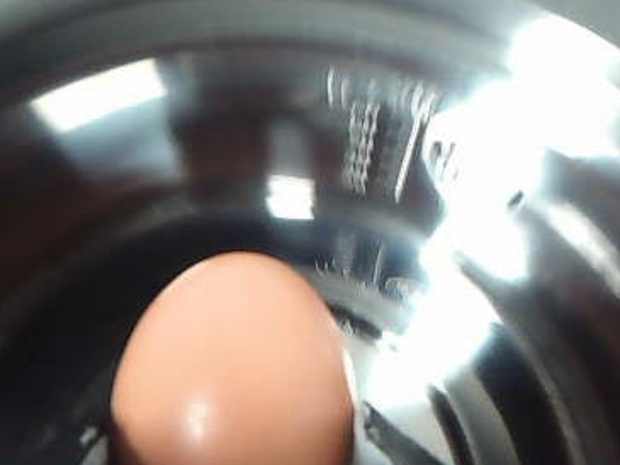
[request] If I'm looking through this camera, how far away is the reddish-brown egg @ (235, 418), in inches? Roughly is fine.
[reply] around 4 in
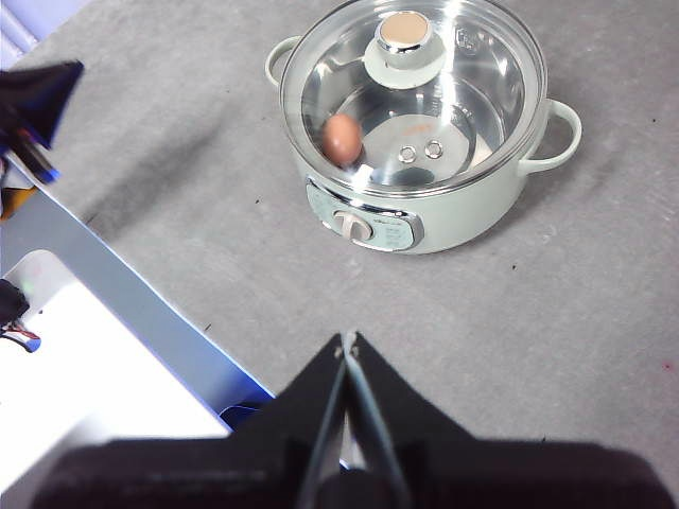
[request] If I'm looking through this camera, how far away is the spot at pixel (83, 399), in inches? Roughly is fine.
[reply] around 20 in
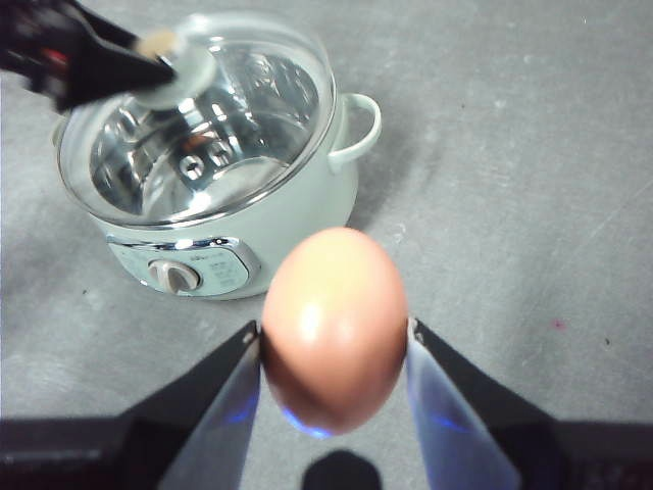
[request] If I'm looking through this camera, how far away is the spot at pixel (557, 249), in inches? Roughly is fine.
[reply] around 16 in
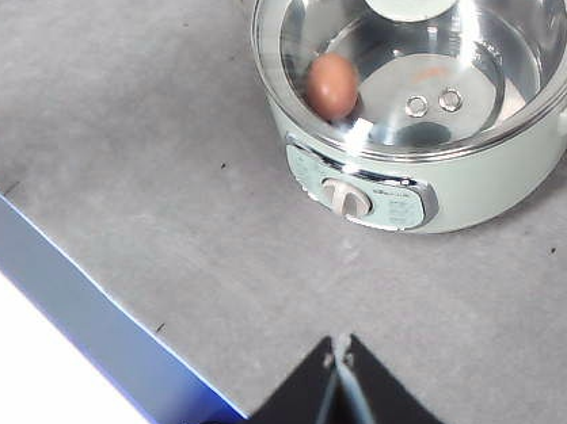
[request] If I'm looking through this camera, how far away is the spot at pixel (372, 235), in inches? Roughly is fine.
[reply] around 20 in
